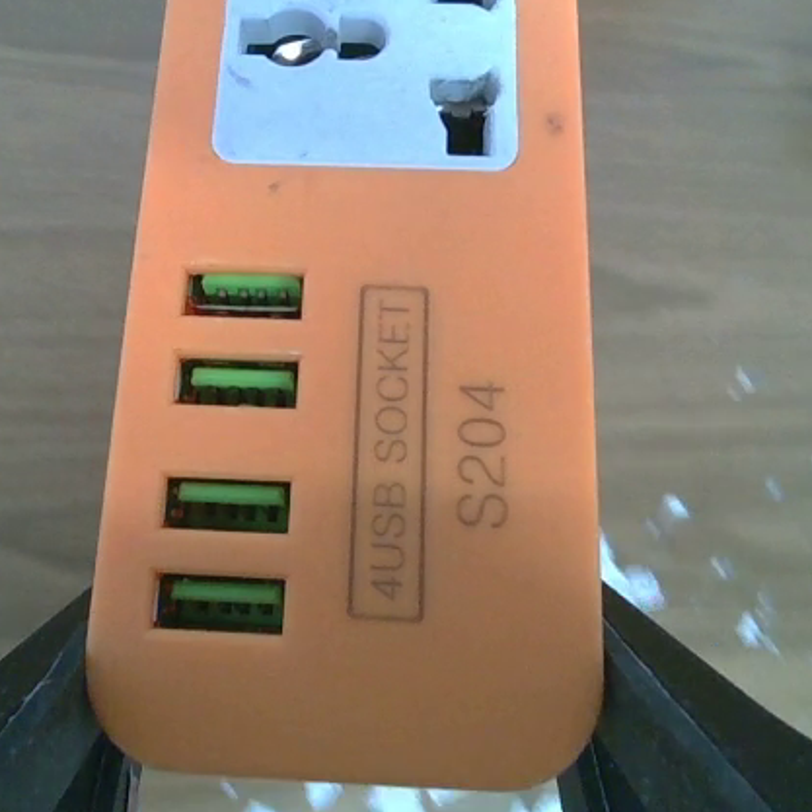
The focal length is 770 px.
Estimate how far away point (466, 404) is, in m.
0.074
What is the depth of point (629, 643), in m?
0.069
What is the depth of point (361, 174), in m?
0.081
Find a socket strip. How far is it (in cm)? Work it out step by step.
Position in the image: (374, 328)
Endpoints: (125, 334), (589, 334)
Span in pixels = 589 - 125 = 464 px
Real span: about 4.7 cm
Depth = focal length * real span / span in pixels = 770 * 4.7 / 464 = 7.8 cm
